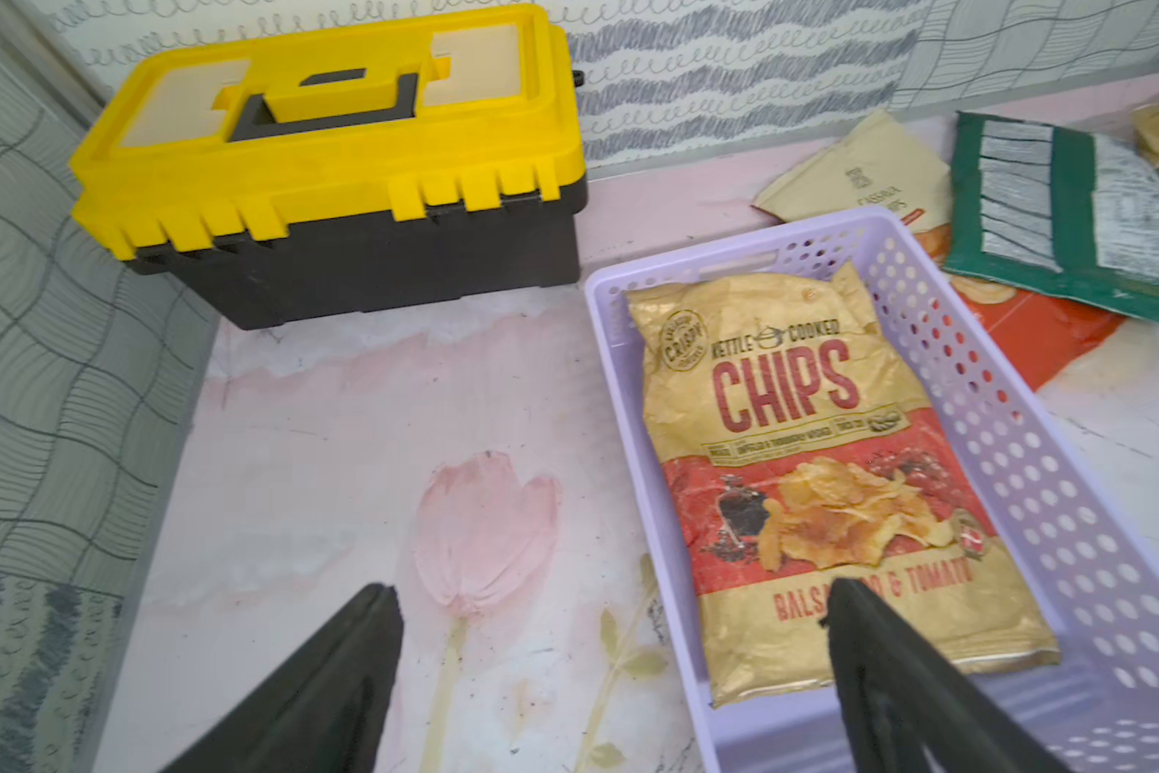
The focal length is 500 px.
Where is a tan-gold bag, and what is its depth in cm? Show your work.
Pixel: (815, 480)
Endpoints: (679, 517), (952, 451)
Size in the image = √((952 - 679)² + (517 - 451)²) = 281 px
Physical size ≈ 19.5 cm
Distance = focal length × physical size / size in the image = 500 × 19.5 / 281 = 34.7 cm
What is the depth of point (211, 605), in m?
0.352
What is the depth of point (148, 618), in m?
0.351
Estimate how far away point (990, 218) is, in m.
0.460
